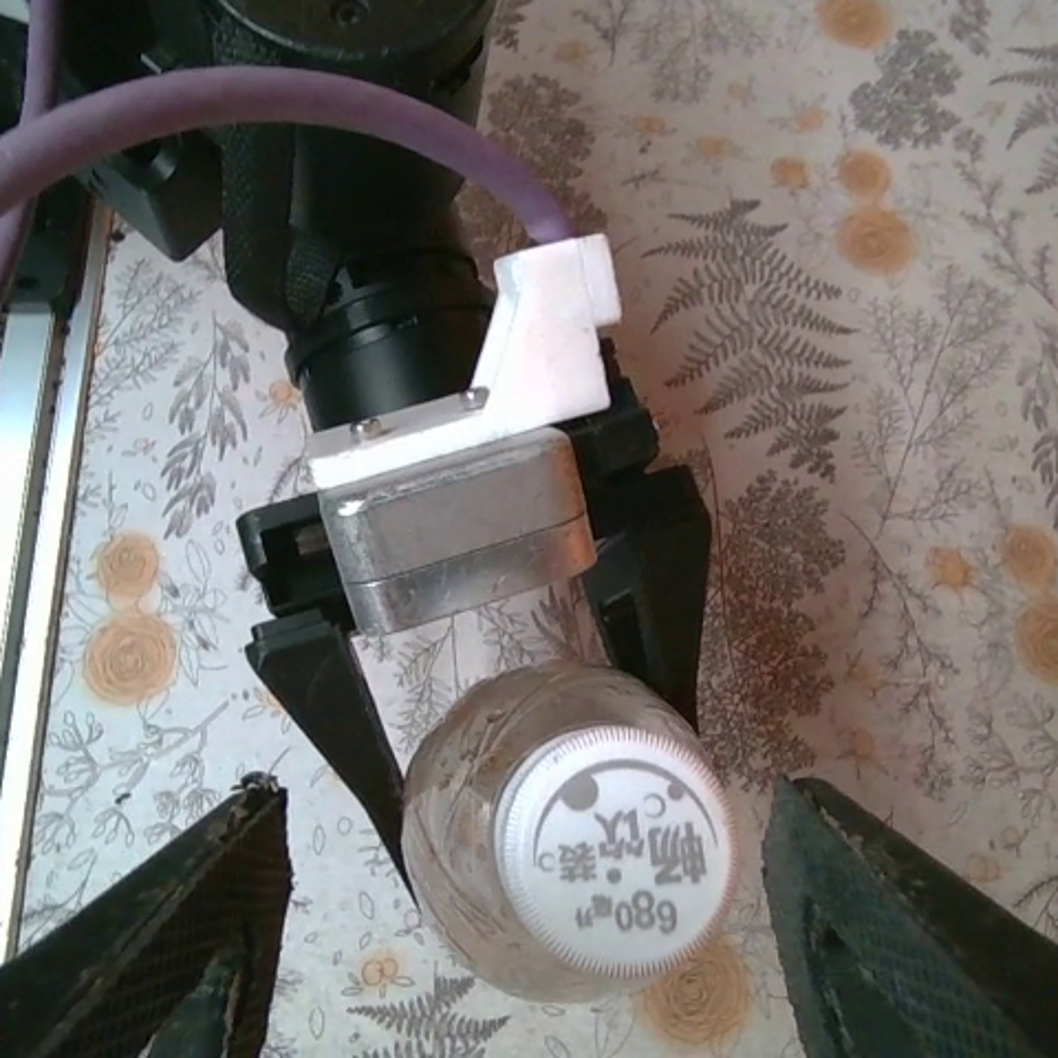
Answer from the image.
Would you say the white cap is wider than 10 mm? -> yes
How far is the bottle at pixel (569, 847) away from the white cap at pixel (613, 821)? -> 6 mm
